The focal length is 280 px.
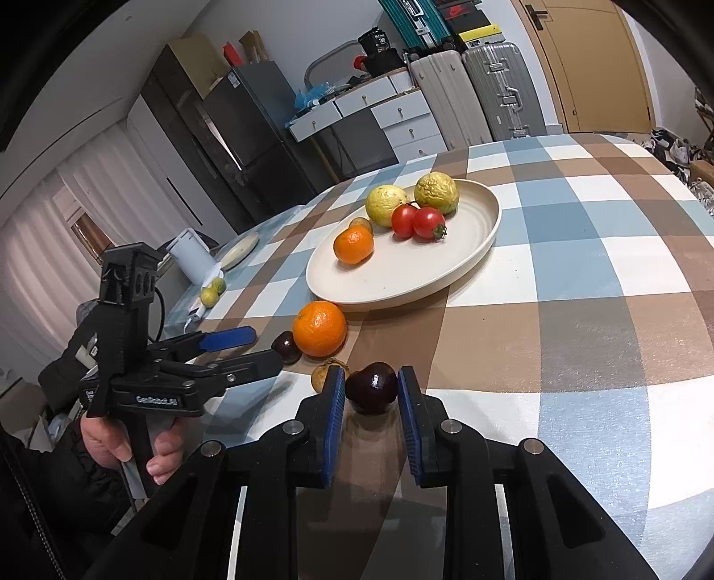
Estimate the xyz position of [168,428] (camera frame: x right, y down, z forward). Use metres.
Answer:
(-0.153, 0.091, 0.152)

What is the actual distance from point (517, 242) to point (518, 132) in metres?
1.55

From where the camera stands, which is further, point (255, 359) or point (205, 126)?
point (205, 126)

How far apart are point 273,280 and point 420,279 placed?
232 mm

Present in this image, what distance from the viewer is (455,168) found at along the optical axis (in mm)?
372

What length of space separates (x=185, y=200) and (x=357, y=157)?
83.92 inches

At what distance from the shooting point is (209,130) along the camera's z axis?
1773 millimetres

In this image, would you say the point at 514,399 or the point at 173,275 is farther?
the point at 173,275

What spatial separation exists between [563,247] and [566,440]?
0.484 feet

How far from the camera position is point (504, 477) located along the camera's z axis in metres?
0.06

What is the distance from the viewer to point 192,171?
7.218 feet

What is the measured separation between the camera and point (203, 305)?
700 millimetres

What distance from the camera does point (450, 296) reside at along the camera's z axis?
196 millimetres

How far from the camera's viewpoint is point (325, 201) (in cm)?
54.5

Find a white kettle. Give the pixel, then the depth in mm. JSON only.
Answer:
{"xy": [192, 254], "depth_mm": 952}

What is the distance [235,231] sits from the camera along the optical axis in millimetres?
2783

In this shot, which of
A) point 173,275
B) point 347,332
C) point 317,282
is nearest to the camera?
point 347,332

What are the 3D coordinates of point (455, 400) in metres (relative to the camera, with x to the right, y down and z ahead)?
(0.047, 0.050, 0.139)
